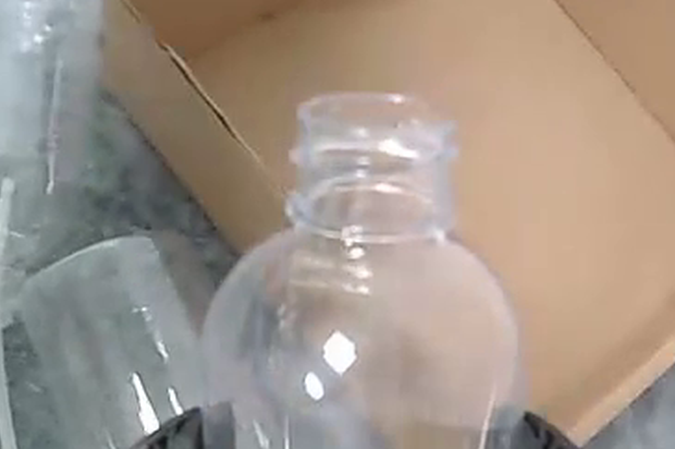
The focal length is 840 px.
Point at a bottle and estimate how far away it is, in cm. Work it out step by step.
Location: (359, 339)
Endpoints: (209, 410), (520, 410)
Apparent size = 520 − 209 = 311 px
Physical size ≈ 4.6 cm
Distance = focal length × physical size ÷ apparent size = 840 × 4.6 ÷ 311 = 12.4 cm
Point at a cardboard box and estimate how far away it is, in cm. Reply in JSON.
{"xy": [651, 157], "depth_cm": 28.1}
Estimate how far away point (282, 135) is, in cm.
24.9
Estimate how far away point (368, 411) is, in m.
0.121
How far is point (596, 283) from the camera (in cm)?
25.9
